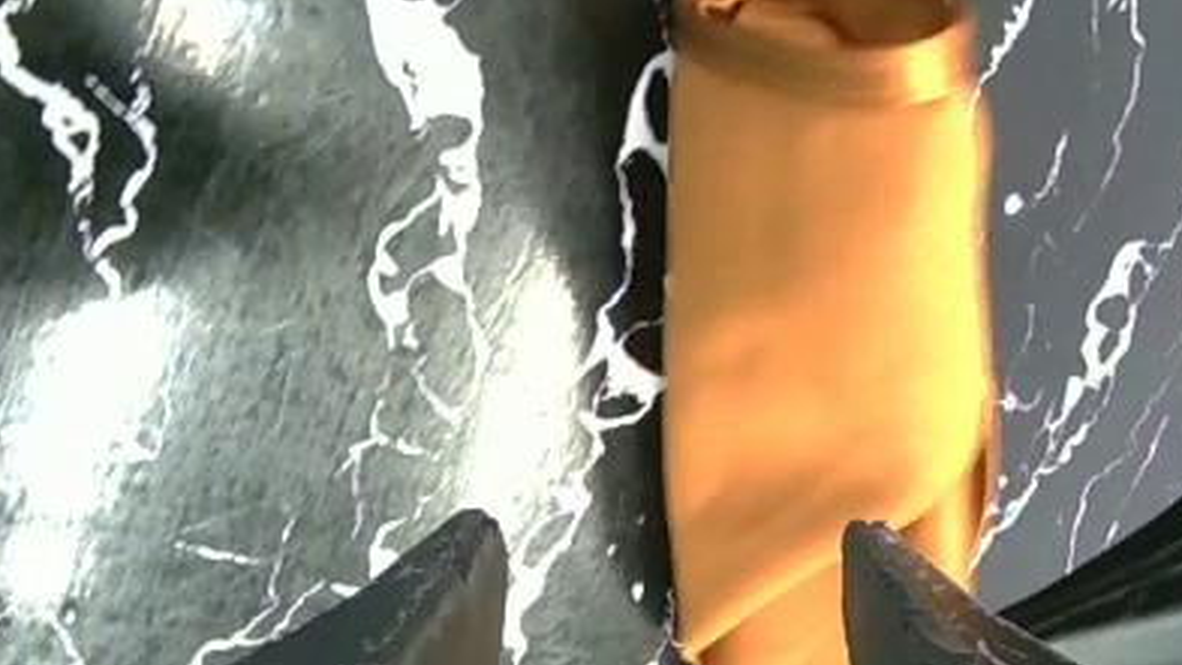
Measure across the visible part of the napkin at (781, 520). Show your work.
Real span ≈ 7.0 cm
Endpoints: (669, 520), (988, 520)
Span in pixels = 988 − 669 = 319 px
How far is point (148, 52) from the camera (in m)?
0.173
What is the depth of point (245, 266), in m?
0.193
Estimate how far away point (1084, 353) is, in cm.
33.4
